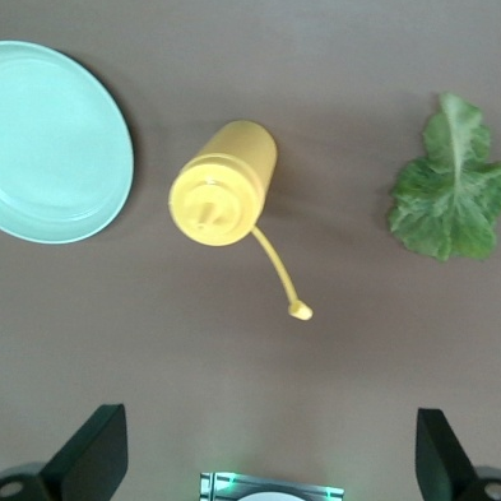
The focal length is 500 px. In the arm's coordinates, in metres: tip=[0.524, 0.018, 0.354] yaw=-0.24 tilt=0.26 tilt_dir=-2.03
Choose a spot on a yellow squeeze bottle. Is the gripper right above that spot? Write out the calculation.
Yellow squeeze bottle: pixel (217, 198)
Spot straight below the gripper: (314, 168)
Error right in the image ~ -0.060 m
Error up in the image ~ 0.020 m (measured parallel to the ground, though from here the point appears below the landing spot)
Image right, in the arm's axes = (cos(yaw), sin(yaw)) = (cos(-0.24), sin(-0.24)) = (0.971, -0.238)
Image up, in the arm's axes = (-sin(yaw), cos(yaw)) = (0.238, 0.971)
Move = error right * image right + error up * image up = -0.060 * (0.971, -0.238) + 0.020 * (0.238, 0.971) = (-0.053, 0.034) m
New position = tip + move = (0.524, 0.018) + (-0.053, 0.034) = (0.471, 0.052) m
Length of the move = sqrt((-0.053)**2 + 0.034**2) = 0.063 m
Lined up (within 0.02 m)? 0.063 >= 0.02, so no
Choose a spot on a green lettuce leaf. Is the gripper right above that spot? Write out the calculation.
Green lettuce leaf: pixel (449, 193)
Spot straight below the gripper: (314, 168)
Error right in the image ~ 0.132 m
Error up in the image ~ -0.019 m
Image right, in the arm's axes = (cos(yaw), sin(yaw)) = (cos(-0.24), sin(-0.24)) = (0.971, -0.238)
Image up, in the arm's axes = (-sin(yaw), cos(yaw)) = (0.238, 0.971)
Move = error right * image right + error up * image up = 0.132 * (0.971, -0.238) + (-0.019) * (0.238, 0.971) = (0.124, -0.050) m
New position = tip + move = (0.524, 0.018) + (0.124, -0.050) = (0.648, -0.032) m
Length of the move = sqrt(0.124**2 + (-0.050)**2) = 0.134 m
Lined up (within 0.02 m)? 0.134 >= 0.02, so no
